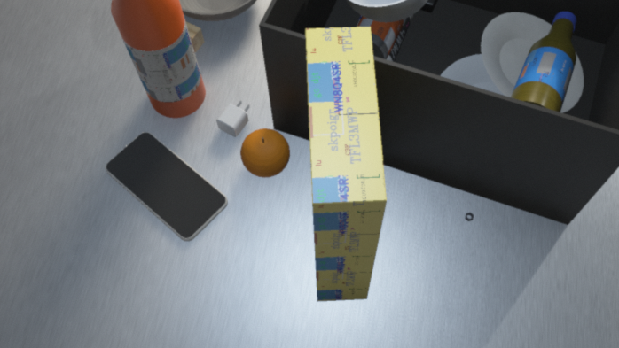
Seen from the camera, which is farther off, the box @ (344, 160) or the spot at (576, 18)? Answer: The spot at (576, 18)
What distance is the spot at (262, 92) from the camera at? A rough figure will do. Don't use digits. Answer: Ninety-three centimetres
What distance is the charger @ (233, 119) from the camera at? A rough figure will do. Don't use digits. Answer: Eighty-eight centimetres
